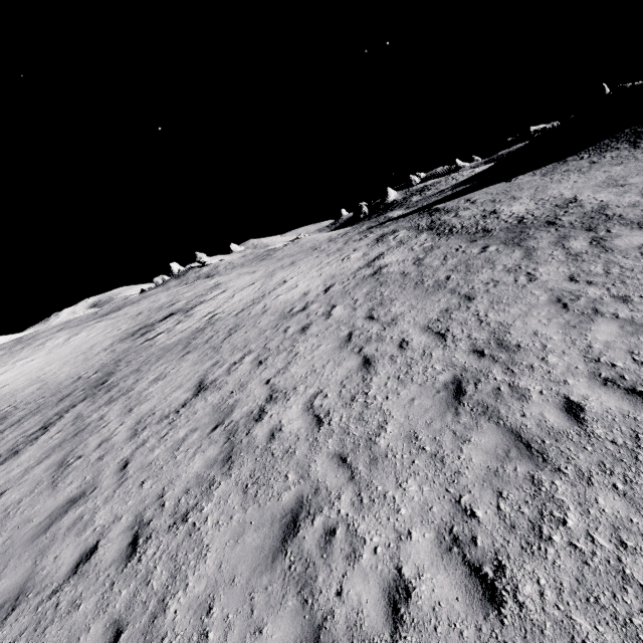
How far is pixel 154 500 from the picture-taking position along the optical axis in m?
6.75

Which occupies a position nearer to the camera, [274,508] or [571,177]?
[274,508]

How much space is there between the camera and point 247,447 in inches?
287

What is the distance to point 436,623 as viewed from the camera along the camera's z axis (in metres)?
3.64

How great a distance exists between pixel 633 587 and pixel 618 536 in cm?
54

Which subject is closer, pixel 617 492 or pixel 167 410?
pixel 617 492

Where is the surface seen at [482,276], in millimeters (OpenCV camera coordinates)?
(5599, -1553, 11164)

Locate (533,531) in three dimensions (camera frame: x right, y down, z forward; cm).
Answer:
(272, 269, 411)

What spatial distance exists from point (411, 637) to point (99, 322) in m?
26.9

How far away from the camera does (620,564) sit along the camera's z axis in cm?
359

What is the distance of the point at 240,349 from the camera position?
1247cm

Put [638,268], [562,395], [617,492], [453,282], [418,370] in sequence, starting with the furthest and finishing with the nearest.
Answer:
[453,282], [638,268], [418,370], [562,395], [617,492]

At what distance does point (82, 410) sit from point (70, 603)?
328 inches

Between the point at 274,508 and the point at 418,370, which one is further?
the point at 418,370

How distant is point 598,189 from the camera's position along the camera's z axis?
50.8 feet

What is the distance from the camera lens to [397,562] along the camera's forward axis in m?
4.31

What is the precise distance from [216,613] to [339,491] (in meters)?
2.35

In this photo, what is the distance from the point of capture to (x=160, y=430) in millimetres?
9102

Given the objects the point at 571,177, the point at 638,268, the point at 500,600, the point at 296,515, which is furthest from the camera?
the point at 571,177

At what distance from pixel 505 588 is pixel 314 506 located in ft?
9.26

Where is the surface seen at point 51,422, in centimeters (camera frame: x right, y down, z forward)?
(-1001, 375, 1193)

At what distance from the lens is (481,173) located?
116 feet

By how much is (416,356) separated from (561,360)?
3007 millimetres
